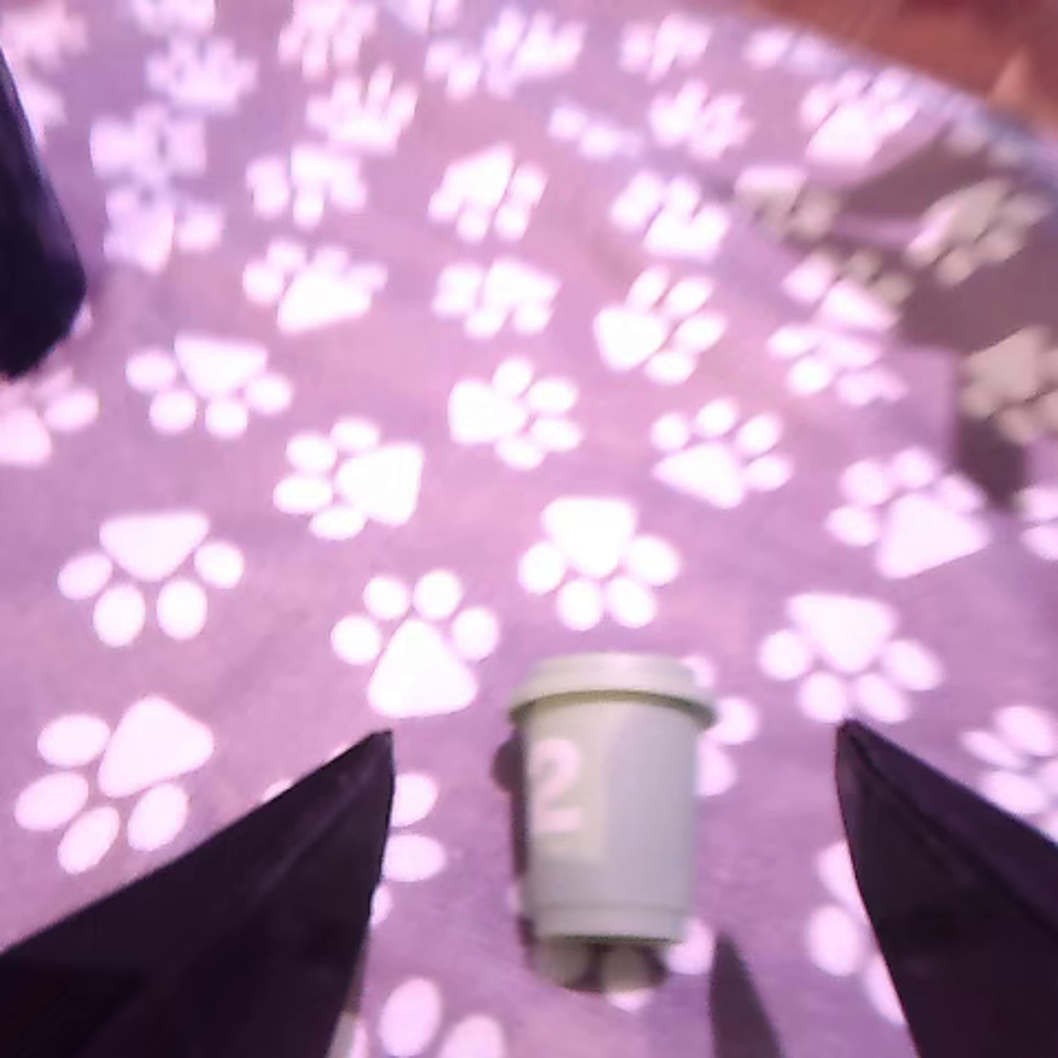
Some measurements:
**Question:** I'm curious how long the capsule seen at (609, 834) is. Measure in cm. Round it. Digits only.
**Answer:** 4

**Question:** Tell me the distance from the viewpoint to the capsule seen at (609, 834). Measure in cm. Round it. Digits only.
**Answer:** 13

